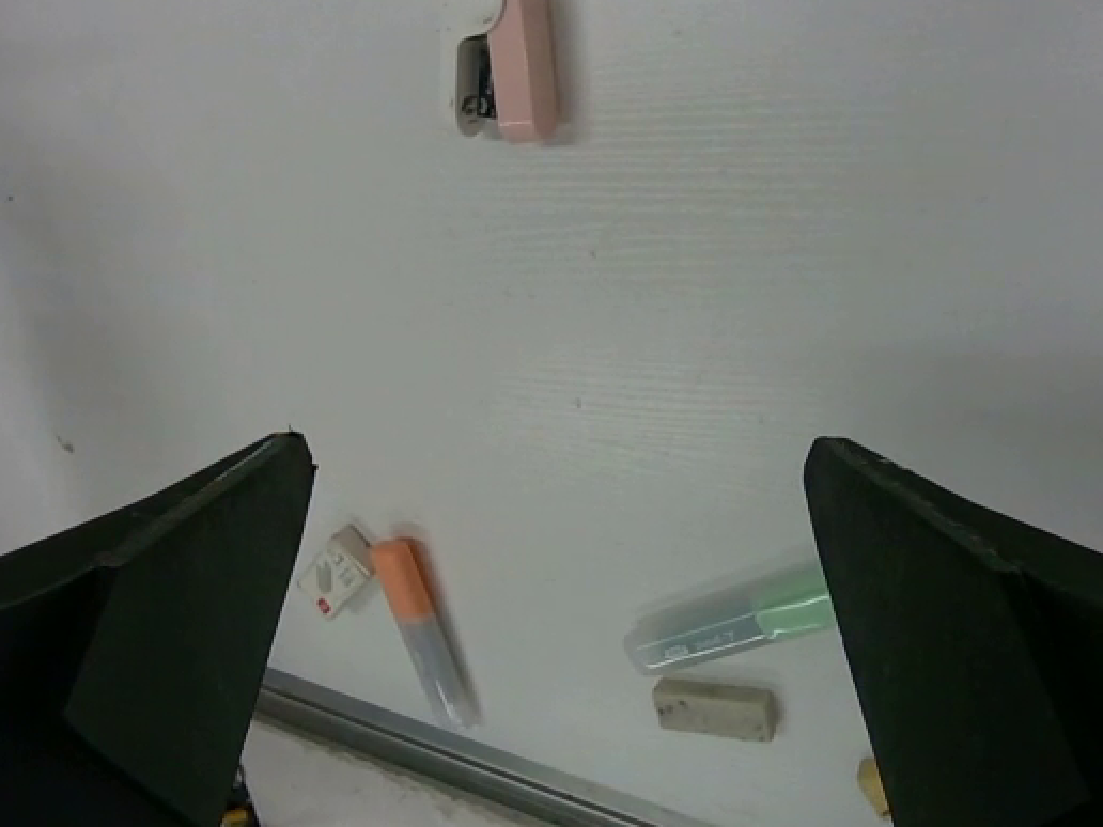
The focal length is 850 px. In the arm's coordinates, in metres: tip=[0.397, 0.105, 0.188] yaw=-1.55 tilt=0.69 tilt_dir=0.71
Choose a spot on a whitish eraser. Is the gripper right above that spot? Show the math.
Whitish eraser: at (338, 569)
Spot straight below the gripper: (794, 240)
Error right in the image: about -0.227 m
Error up in the image: about -0.206 m
Image right, in the arm's axes = (cos(yaw), sin(yaw)) = (cos(-1.55), sin(-1.55)) = (0.021, -1.000)
Image up, in the arm's axes = (-sin(yaw), cos(yaw)) = (1.000, 0.021)
Move = error right * image right + error up * image up = -0.227 * (0.021, -1.000) + (-0.206) * (1.000, 0.021) = (-0.211, 0.223) m
Target = tip + move = (0.397, 0.105) + (-0.211, 0.223) = (0.186, 0.328) m
Distance to move = sqrt((-0.211)^2 + 0.223^2) = 0.307 m
Lined up (within 0.02 m)? 0.307 >= 0.02, so no
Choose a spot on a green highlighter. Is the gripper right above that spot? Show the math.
Green highlighter: at (785, 605)
Spot straight below the gripper: (794, 240)
Error right in the image: about 0.011 m
Error up in the image: about -0.148 m
Image right, in the arm's axes = (cos(yaw), sin(yaw)) = (cos(-1.55), sin(-1.55)) = (0.021, -1.000)
Image up, in the arm's axes = (-sin(yaw), cos(yaw)) = (1.000, 0.021)
Move = error right * image right + error up * image up = 0.011 * (0.021, -1.000) + (-0.148) * (1.000, 0.021) = (-0.148, -0.014) m
Target = tip + move = (0.397, 0.105) + (-0.148, -0.014) = (0.249, 0.091) m
Distance to move = sqrt((-0.148)^2 + (-0.014)^2) = 0.149 m
Lined up (within 0.02 m)? 0.149 >= 0.02, so no
